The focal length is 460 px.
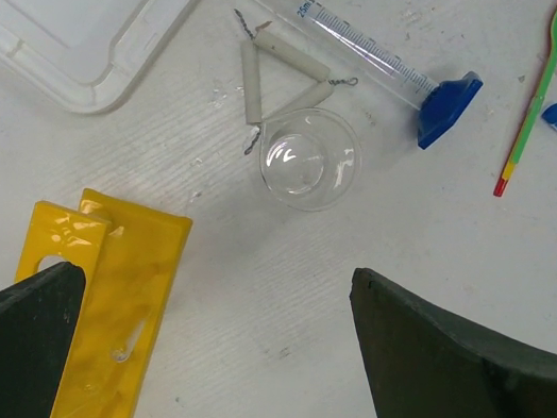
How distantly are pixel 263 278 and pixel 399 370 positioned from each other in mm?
227

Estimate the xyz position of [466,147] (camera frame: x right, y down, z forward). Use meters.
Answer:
(0.132, -0.043, 0.342)

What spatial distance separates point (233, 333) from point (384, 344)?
9.01 inches

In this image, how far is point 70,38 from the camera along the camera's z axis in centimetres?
30.2

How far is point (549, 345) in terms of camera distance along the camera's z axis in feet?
1.181

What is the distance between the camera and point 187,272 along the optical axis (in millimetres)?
325

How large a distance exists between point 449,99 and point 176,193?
18.6cm

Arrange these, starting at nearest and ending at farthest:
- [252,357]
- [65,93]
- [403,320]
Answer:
[403,320] < [65,93] < [252,357]

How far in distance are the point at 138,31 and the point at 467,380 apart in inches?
11.74

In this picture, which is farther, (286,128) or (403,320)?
(286,128)

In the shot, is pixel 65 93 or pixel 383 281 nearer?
pixel 383 281

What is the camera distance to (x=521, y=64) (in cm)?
34.3

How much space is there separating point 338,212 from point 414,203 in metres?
0.055

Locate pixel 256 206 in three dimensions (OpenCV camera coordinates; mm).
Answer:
(-16, -1, 328)

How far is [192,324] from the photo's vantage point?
32.8 cm

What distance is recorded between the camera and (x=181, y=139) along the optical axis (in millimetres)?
318

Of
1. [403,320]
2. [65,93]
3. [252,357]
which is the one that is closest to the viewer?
[403,320]

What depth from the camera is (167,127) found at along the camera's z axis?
1.039 feet

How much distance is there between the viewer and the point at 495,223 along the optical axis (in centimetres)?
34.9

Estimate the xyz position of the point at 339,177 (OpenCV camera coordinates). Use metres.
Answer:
(0.042, -0.022, 0.333)

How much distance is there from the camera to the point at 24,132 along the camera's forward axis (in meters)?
0.305

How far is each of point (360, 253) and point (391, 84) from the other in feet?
0.395

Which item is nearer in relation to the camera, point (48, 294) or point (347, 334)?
point (48, 294)
